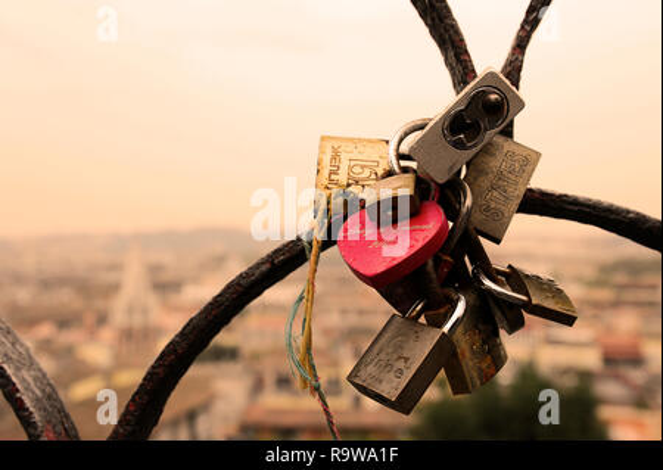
the gold padlock at pixel 392,199 grasp width (millimetres) = 23
